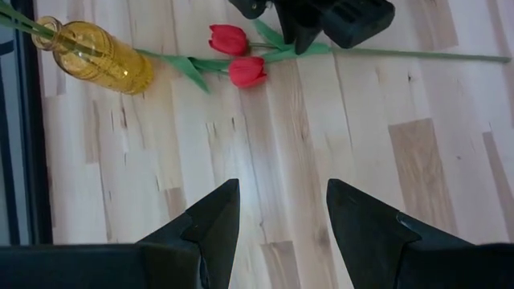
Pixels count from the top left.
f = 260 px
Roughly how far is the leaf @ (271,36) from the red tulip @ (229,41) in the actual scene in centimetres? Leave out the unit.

5.3

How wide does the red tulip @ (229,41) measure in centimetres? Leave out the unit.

4.8

